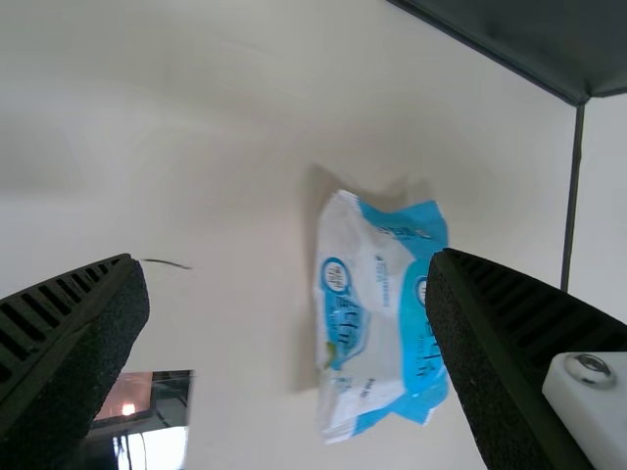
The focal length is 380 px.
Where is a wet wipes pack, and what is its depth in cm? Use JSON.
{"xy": [377, 354], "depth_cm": 20.3}
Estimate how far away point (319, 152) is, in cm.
23.5
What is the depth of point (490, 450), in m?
0.075
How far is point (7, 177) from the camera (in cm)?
15.7
